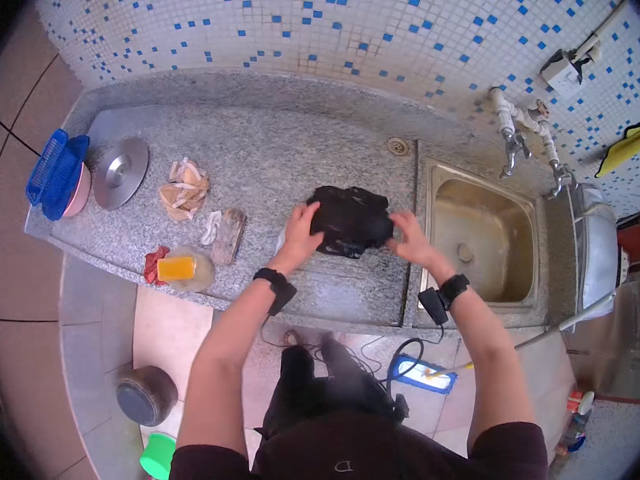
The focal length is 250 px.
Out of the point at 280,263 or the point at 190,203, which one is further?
the point at 190,203

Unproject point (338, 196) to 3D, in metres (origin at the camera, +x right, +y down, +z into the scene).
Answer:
(0.042, -0.096, 0.544)

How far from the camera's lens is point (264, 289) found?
14.90 inches

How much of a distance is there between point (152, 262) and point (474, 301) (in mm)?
697

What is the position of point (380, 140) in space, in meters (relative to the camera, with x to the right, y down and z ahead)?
(0.182, -0.304, 0.692)

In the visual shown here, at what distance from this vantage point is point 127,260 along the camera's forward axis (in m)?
0.547

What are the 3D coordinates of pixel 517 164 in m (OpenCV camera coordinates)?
(0.733, -0.282, 0.669)

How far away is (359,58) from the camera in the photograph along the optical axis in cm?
46.3

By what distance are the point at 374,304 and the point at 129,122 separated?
95.9cm

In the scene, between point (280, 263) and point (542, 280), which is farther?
point (542, 280)

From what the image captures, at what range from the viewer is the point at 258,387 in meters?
1.286

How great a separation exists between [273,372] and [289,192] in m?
1.163

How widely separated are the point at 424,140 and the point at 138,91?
38.66 inches

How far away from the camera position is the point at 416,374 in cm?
136.0

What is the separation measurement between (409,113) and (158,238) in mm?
780

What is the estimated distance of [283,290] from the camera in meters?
0.420

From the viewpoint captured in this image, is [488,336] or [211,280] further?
[211,280]

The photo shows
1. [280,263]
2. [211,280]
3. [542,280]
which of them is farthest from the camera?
[542,280]

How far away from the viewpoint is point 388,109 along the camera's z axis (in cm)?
60.3

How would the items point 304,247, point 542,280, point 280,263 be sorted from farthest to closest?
point 542,280, point 304,247, point 280,263

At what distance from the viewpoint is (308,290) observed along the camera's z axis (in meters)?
0.583

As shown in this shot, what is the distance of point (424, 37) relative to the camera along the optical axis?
35.4cm

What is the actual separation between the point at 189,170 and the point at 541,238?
1329 millimetres
